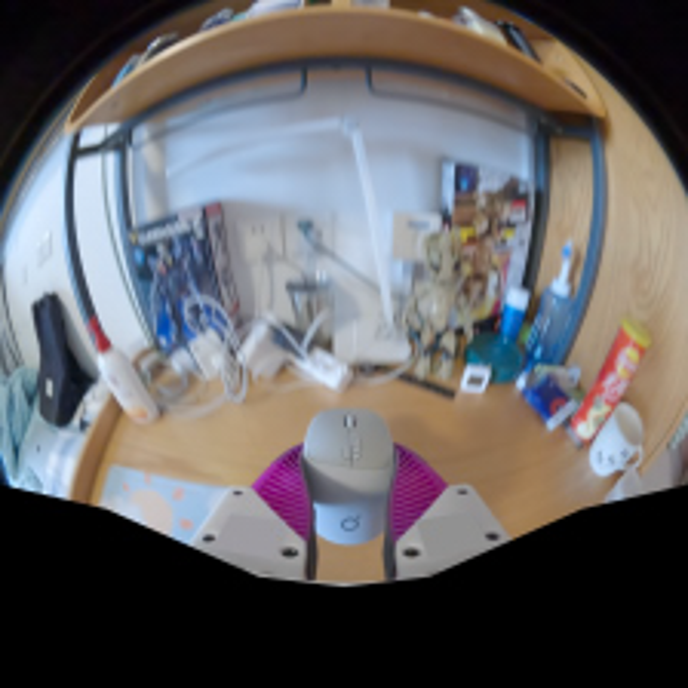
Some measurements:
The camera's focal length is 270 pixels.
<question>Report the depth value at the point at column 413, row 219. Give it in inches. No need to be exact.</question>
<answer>17 inches, roughly.</answer>
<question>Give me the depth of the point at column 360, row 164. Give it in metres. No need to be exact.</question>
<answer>Looks like 0.34 metres.</answer>
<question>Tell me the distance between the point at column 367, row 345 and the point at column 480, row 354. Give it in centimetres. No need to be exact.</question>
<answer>About 21 centimetres.</answer>
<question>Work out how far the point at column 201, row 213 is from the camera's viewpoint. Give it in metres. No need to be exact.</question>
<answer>Looks like 0.36 metres.</answer>
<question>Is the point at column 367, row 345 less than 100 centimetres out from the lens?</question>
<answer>Yes</answer>
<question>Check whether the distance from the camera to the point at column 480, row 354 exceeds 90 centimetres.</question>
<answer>No</answer>
